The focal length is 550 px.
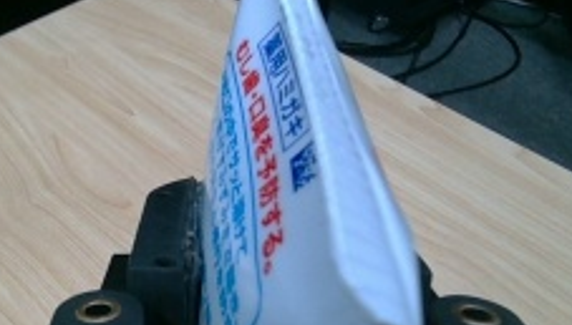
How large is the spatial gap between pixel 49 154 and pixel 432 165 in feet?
0.892

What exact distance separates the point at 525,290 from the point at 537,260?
0.026 meters

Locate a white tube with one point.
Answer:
(308, 197)

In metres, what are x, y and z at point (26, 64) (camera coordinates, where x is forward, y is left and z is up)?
(0.456, 0.224, 0.086)

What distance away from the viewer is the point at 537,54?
64.97 inches

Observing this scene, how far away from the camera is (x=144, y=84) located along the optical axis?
17.46 inches

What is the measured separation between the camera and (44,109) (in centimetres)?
41.5

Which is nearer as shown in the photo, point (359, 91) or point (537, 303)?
point (537, 303)

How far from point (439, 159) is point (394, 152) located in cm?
3.1

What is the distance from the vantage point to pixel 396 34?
1630 mm

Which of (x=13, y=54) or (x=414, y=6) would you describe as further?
(x=414, y=6)

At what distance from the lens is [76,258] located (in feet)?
1.048

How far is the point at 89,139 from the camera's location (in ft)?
1.292

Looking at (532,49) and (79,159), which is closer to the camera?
(79,159)

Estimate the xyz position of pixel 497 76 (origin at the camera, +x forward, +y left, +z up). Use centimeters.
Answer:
(156.8, -55.4, 22.3)

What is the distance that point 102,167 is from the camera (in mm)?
375

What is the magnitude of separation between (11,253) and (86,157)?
0.299 ft

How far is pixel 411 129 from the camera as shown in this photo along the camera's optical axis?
423 millimetres
